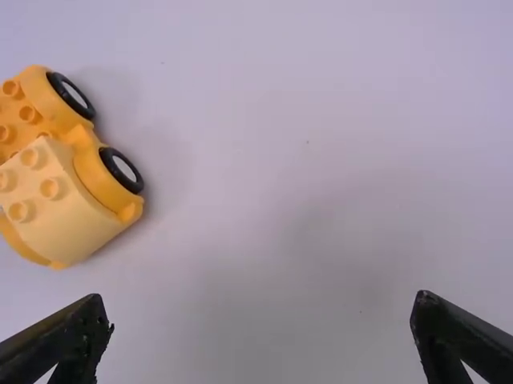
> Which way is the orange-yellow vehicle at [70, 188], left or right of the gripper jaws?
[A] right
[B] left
[B]
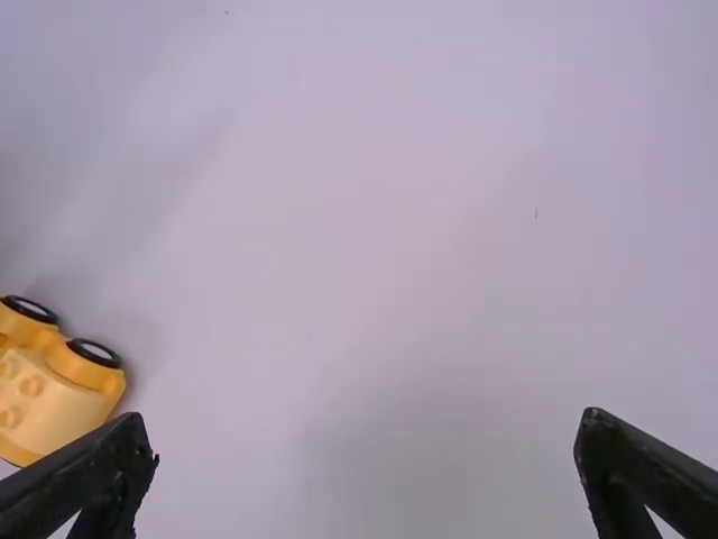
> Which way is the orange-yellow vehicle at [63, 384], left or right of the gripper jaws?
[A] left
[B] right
[A]
